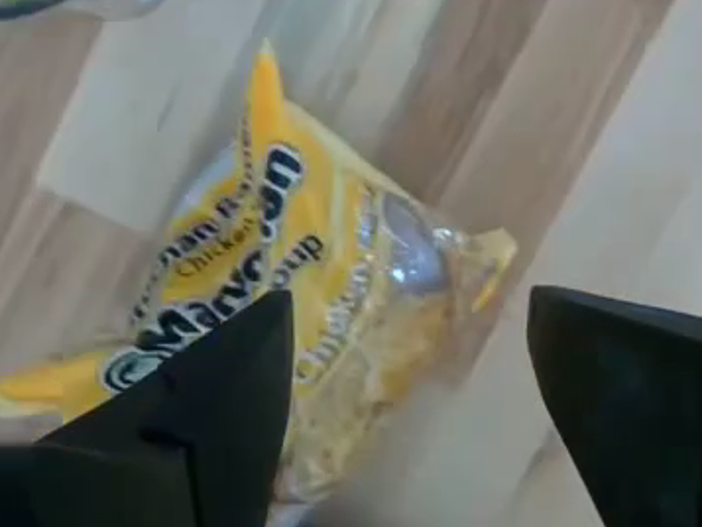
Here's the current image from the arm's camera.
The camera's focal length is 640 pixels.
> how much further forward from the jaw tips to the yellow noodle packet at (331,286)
2.6 in
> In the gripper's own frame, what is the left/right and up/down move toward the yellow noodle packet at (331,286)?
0.6 in to the left; 1.0 in down
